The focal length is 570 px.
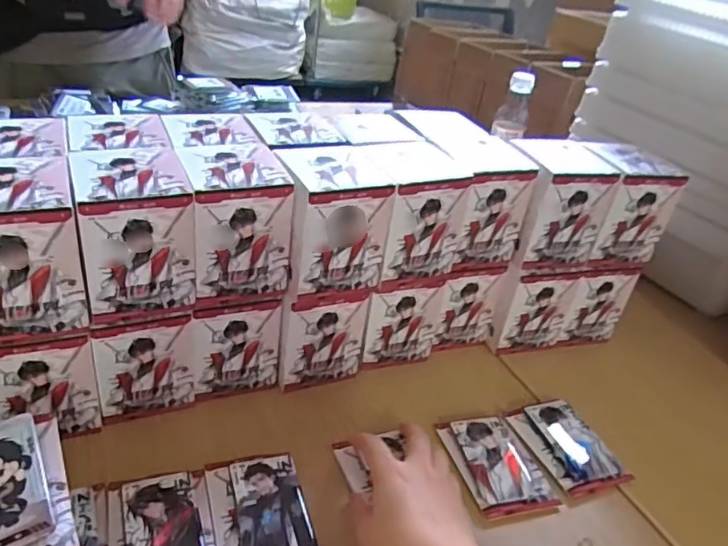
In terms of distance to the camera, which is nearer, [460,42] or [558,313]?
[558,313]

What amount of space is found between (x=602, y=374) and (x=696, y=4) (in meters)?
0.480

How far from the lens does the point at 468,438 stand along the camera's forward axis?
20.73 inches

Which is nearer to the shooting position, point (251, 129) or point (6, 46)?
point (251, 129)

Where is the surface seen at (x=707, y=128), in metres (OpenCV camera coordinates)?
(0.434, -0.183, 0.753)

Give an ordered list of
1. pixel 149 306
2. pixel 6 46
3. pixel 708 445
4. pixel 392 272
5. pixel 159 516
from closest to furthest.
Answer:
pixel 159 516
pixel 149 306
pixel 392 272
pixel 708 445
pixel 6 46

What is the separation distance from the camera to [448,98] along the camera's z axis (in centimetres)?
142.5

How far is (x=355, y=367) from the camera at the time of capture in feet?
1.936

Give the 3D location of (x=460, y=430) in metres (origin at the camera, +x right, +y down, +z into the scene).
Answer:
(0.088, 0.145, 0.533)

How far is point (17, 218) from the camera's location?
0.364 m

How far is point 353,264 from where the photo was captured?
510 millimetres

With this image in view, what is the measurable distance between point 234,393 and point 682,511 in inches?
16.40

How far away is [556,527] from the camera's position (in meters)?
0.483

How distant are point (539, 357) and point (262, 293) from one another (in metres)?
0.397

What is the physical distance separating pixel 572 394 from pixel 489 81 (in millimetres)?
861

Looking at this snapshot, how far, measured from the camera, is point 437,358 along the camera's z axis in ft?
2.131

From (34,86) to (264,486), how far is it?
1.123 metres

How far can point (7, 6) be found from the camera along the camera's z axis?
43.78 inches

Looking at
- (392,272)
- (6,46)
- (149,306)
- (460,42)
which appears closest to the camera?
(149,306)

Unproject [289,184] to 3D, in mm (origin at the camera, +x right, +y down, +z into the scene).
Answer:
(-60, -71, 458)

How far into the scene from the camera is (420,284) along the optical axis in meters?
0.570

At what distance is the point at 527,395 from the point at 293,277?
0.293 m

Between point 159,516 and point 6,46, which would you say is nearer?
point 159,516
